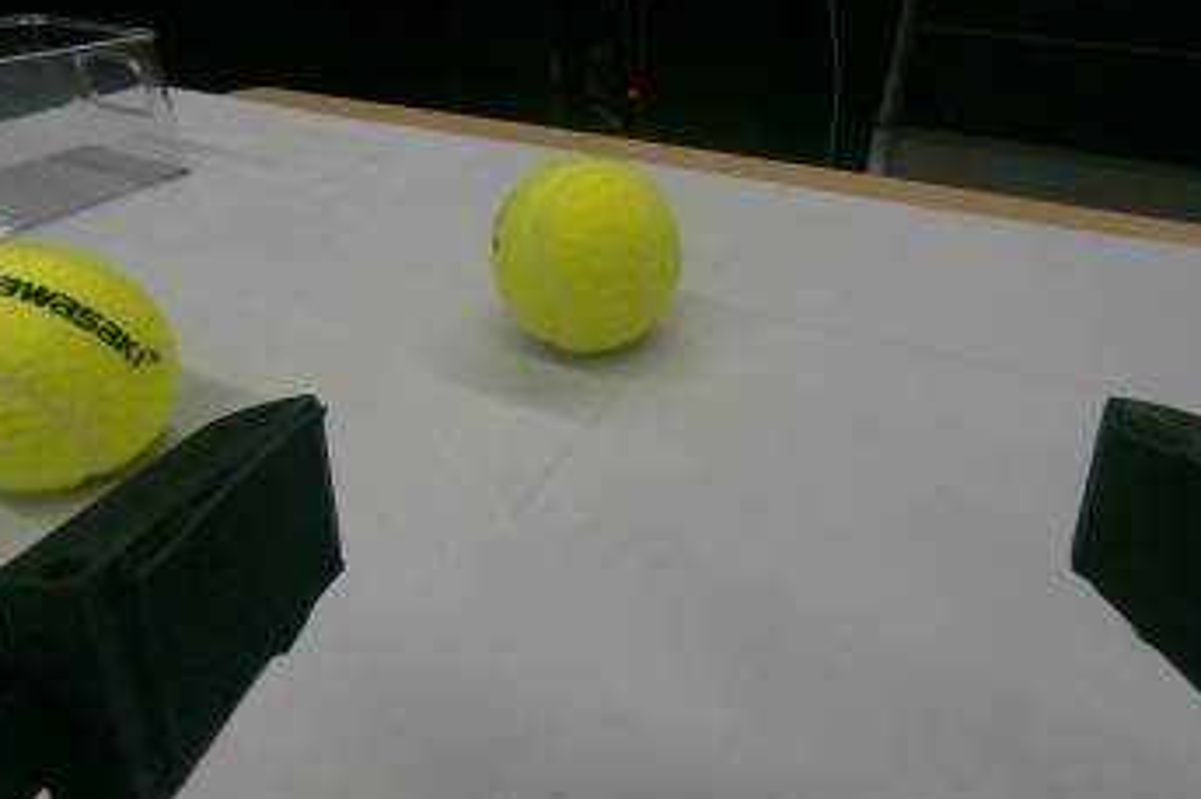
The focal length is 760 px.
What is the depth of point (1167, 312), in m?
0.310
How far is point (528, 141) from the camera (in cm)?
51.0
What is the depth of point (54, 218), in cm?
37.0
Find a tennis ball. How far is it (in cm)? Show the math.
Position in the image: (40, 340)
Edge pixels: (41, 245), (41, 490)
Size in pixels = 490 − 245 = 245 px
Real size ≈ 6.3 cm
Depth = focal length × real size ÷ size in pixels = 760 × 6.3 ÷ 245 = 19.5 cm
